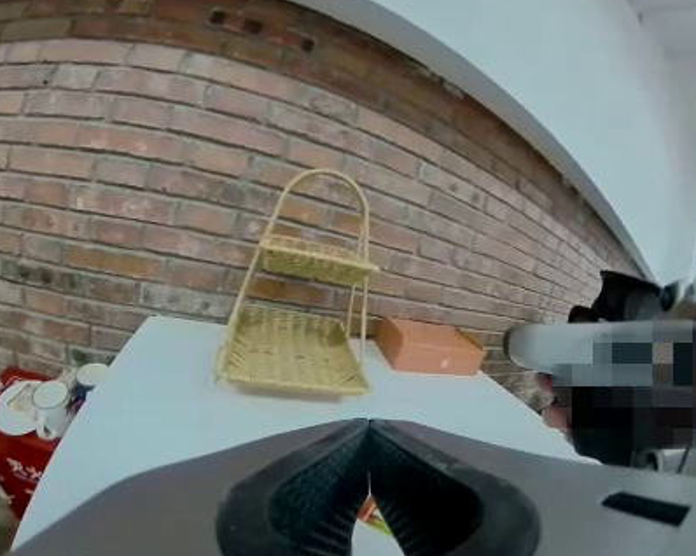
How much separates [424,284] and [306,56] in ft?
2.000

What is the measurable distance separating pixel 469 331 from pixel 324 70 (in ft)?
2.723

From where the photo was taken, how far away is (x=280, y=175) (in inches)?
20.28

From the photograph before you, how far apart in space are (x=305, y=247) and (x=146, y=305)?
0.362 metres

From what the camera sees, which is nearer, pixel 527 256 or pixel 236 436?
pixel 236 436

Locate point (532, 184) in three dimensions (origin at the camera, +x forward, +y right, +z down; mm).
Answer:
(750, 614, -324)

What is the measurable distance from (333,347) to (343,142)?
436 mm

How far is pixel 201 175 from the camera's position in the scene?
0.466m

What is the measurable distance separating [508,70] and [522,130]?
19.5 cm

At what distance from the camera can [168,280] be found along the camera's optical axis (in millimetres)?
488

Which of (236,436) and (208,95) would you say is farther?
(208,95)

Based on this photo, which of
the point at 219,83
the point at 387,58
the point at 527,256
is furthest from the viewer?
the point at 527,256

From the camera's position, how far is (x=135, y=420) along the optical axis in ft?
0.791

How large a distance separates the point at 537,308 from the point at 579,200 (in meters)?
0.507

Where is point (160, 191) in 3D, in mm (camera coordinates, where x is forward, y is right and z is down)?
(445, -364, -171)

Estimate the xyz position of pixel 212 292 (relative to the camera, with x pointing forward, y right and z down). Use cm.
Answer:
(52.5, -28.6, 2.9)

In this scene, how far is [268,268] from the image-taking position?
0.339 meters

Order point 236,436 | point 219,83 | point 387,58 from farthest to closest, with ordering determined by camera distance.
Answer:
point 387,58
point 219,83
point 236,436

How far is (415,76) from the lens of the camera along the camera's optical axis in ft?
1.779

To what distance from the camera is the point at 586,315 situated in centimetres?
75.8

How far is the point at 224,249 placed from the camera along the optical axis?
0.514 meters

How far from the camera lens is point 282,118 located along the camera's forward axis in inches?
19.14

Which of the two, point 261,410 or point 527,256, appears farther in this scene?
point 527,256
